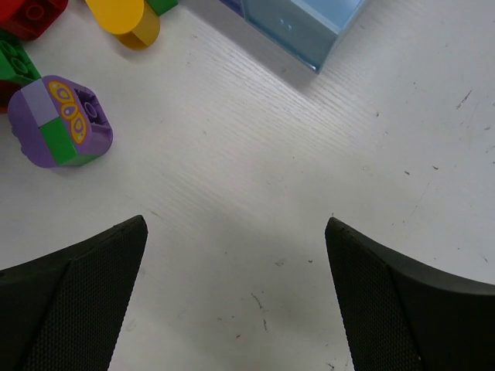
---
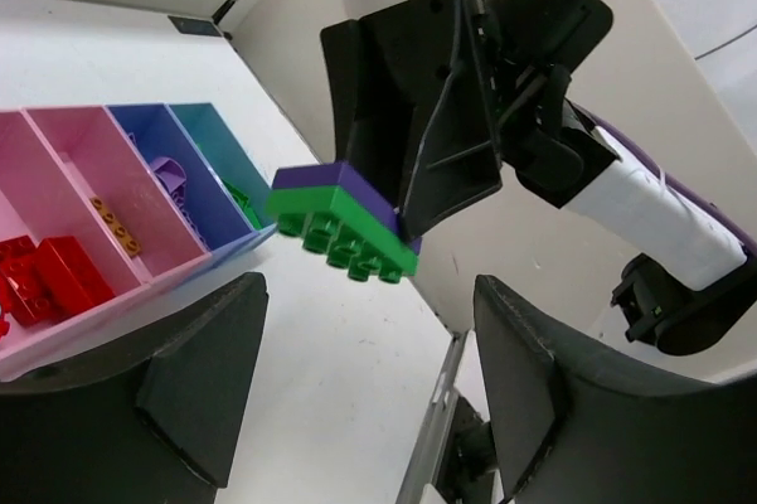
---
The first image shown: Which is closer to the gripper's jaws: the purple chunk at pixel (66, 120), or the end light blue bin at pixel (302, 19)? end light blue bin
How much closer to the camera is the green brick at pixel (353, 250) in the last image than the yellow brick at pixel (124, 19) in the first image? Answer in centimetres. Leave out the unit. 3.4
